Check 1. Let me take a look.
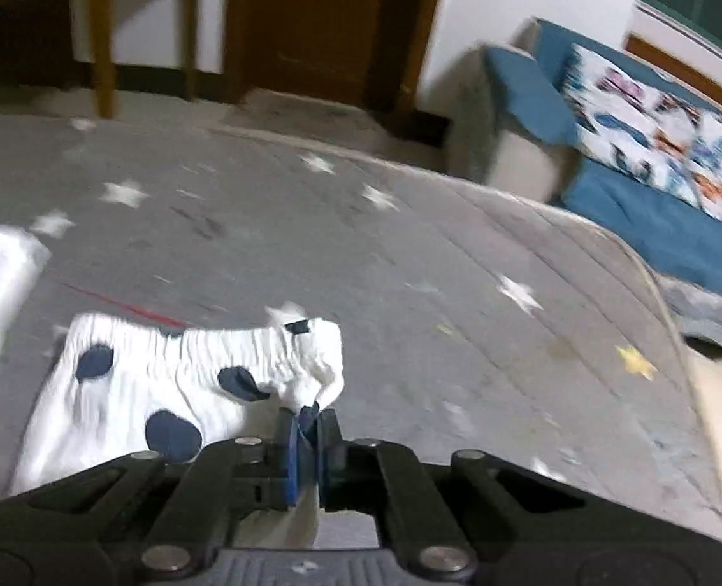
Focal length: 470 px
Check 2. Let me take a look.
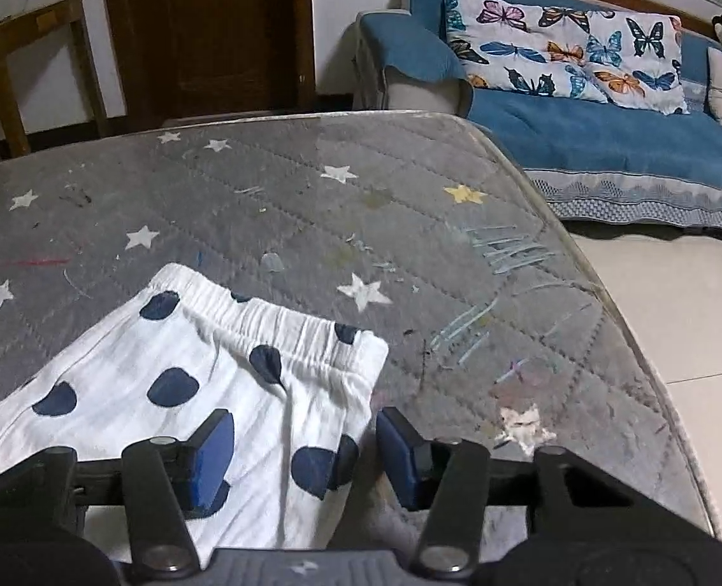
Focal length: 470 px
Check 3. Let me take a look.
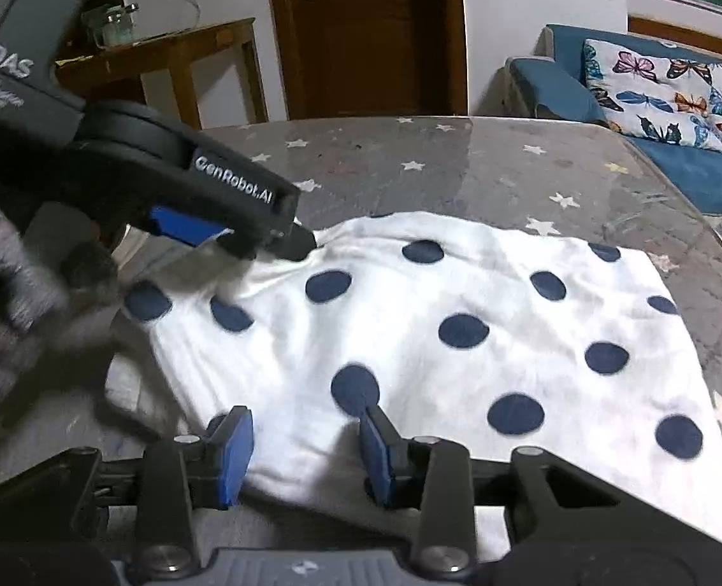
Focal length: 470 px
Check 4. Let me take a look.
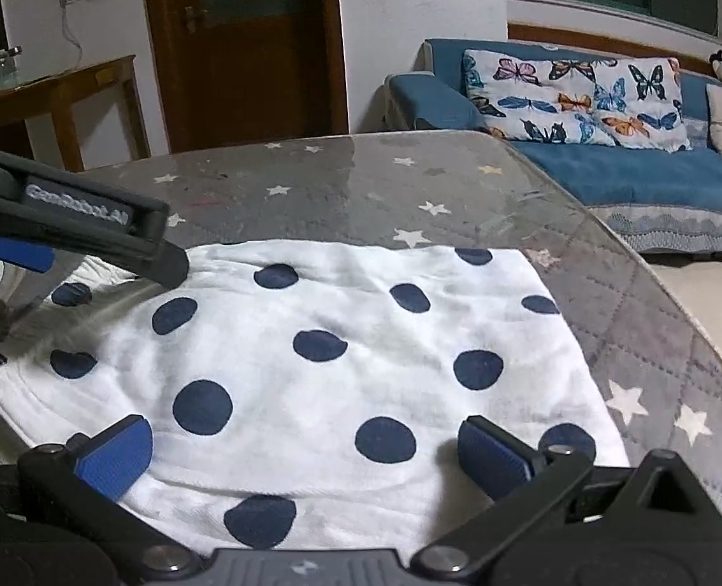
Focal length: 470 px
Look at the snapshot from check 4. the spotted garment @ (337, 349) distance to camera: 7.3 inches
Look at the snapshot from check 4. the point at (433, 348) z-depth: 7.5 inches
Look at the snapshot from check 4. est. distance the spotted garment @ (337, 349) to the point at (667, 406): 6.2 inches
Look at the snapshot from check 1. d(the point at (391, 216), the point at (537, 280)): 3.9 inches
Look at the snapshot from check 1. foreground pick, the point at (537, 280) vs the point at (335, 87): the point at (537, 280)
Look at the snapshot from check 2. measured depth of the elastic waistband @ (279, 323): 7.9 inches
